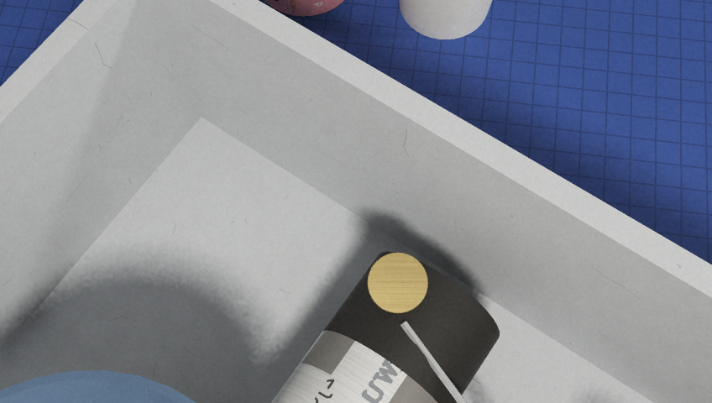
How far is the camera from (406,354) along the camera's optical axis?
0.35 metres

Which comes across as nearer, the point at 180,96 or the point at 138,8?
the point at 138,8

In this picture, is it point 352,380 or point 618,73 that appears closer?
point 352,380

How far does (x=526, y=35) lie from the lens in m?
0.48

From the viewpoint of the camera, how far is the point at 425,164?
0.34 metres

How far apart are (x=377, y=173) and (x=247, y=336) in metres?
0.10

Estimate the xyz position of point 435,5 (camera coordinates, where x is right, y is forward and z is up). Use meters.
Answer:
(0.038, 0.446, 0.094)

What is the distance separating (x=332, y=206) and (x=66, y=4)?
182mm

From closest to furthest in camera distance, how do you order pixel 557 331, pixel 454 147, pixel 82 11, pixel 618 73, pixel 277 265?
1. pixel 454 147
2. pixel 82 11
3. pixel 557 331
4. pixel 277 265
5. pixel 618 73

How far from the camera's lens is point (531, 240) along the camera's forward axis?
1.118ft

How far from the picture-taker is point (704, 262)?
0.30 m

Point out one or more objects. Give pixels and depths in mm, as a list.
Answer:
- coin [397, 282]: 352 mm

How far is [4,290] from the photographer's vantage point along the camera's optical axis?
385 millimetres

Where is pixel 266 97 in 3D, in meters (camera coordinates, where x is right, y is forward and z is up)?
(-0.037, 0.385, 0.043)

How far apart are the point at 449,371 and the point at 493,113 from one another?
6.04 inches

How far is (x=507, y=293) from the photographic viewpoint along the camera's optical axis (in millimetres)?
398

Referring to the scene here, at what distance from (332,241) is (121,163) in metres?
0.10

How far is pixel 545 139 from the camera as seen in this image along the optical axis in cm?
45.2
